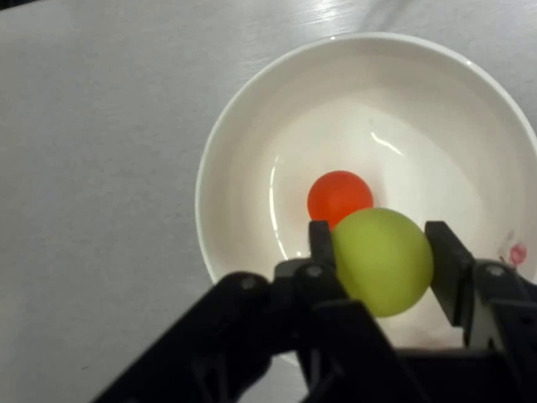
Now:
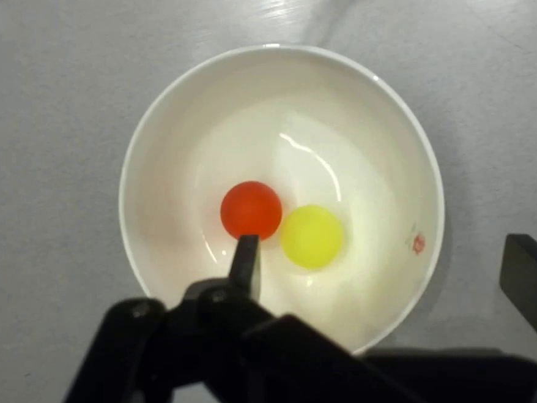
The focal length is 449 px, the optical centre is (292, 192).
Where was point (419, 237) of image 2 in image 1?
[518, 246]
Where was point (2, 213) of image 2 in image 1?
[70, 202]
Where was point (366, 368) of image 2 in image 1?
on the gripper
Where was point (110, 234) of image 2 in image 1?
[176, 229]
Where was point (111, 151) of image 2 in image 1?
[182, 144]
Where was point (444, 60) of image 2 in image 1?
out of view
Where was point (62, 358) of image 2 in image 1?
[119, 353]
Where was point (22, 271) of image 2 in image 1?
[87, 262]
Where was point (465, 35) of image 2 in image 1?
out of view
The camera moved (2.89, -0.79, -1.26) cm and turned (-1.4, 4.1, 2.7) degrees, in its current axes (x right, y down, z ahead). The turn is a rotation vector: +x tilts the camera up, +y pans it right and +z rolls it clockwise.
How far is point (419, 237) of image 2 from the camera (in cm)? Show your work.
Match in image 1: (518, 246)
Lens distortion: small
Without the rotation = (518, 246) rotated by (1.4, -4.1, -2.7) degrees = (481, 224)
Shift in x = 481 - 419 = 62 px
Pixels from centre = 481 - 292 = 189 px
Depth = (focal length * move right - pixels from centre * move ahead) / shift = (449 * 2.89 - 189 * (-1.26)) / 62 = (1297.61 - (-238.14)) / 62 = 1535.75 / 62 = 24.8 cm
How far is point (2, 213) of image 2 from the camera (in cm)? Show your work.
Match in image 1: (70, 202)
Lens distortion: small
Without the rotation = (70, 202) rotated by (1.4, -4.1, -2.7) degrees = (29, 203)
Shift in x = 29 - 2 = 27 px
Pixels from centre = 29 - 292 = -263 px
Depth = (focal length * move right - pixels from centre * move ahead) / shift = (449 * 2.89 - (-263) * (-1.26)) / 27 = (1297.61 - 331.38) / 27 = 966.23 / 27 = 35.8 cm
